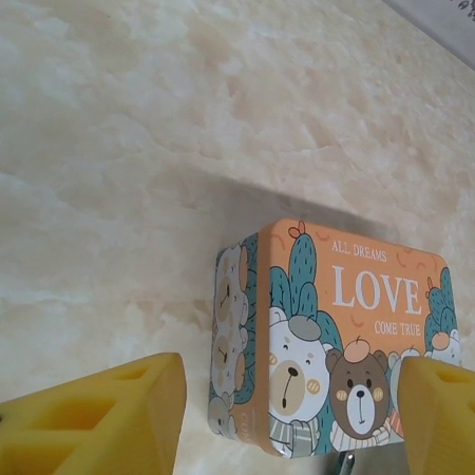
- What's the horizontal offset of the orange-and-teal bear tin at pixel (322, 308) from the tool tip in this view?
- For the orange-and-teal bear tin at pixel (322, 308): 0.018 m right.
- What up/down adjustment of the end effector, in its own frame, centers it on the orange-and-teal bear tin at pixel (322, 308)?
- In the end effector's frame, the vertical correction needed to align with the orange-and-teal bear tin at pixel (322, 308) is 0.079 m down.
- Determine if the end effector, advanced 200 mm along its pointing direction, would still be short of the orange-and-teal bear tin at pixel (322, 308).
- no
